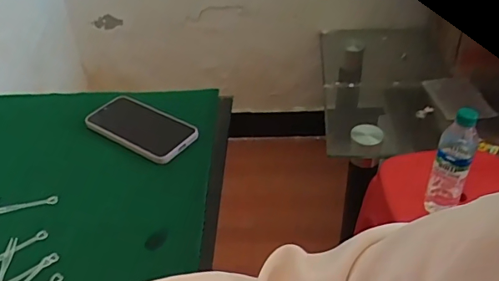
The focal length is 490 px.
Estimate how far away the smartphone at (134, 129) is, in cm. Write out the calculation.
Edge pixels: (97, 108), (185, 149)
Actual span across the view ≈ 13.6 cm
Span in pixels = sqrt((185 - 97)^2 + (149 - 108)^2) = 97 px
Distance from the camera = focal length * actual span / span in pixels = 490 * 13.6 / 97 = 68.7 cm
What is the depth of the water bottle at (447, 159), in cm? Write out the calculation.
Edge pixels: (470, 107), (435, 211)
Actual span across the view ≈ 19.6 cm
Span in pixels = sqrt((470 - 435)^2 + (211 - 107)^2) = 110 px
Distance from the camera = focal length * actual span / span in pixels = 490 * 19.6 / 110 = 87.3 cm
